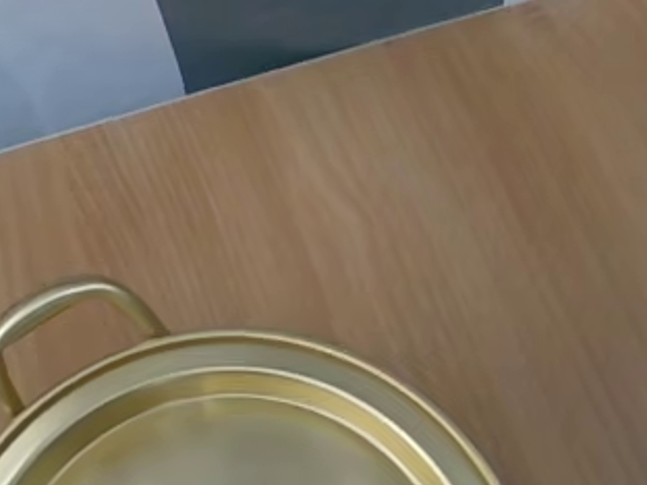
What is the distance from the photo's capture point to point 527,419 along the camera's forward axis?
0.987ft

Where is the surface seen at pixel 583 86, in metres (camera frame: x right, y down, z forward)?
(0.114, -0.068, 0.374)

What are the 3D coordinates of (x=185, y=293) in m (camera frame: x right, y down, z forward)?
(-0.057, 0.021, 0.330)

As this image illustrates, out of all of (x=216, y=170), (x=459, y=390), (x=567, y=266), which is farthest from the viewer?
(x=216, y=170)

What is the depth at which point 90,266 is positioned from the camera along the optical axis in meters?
0.34

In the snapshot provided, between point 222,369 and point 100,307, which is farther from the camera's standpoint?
point 100,307

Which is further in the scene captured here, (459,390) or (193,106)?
(193,106)

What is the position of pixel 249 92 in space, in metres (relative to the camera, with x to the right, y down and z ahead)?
(-0.035, -0.069, 0.379)

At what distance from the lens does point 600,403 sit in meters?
0.30

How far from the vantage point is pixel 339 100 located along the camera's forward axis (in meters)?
0.38

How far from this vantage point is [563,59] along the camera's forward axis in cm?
38.2

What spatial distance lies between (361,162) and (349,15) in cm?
7.1

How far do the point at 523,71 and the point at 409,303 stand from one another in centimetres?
12.7

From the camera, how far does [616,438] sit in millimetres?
296

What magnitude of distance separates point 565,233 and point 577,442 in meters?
0.09

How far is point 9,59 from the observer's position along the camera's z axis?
14.59 inches

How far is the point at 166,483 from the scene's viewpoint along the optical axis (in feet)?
0.76

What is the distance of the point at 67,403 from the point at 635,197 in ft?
0.79

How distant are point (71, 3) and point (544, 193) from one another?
0.21 m

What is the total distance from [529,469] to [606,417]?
0.116 feet

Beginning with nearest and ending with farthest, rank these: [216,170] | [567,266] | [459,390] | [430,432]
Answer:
[430,432], [459,390], [567,266], [216,170]

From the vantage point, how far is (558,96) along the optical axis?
14.62 inches

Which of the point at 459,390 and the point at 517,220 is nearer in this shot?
the point at 459,390
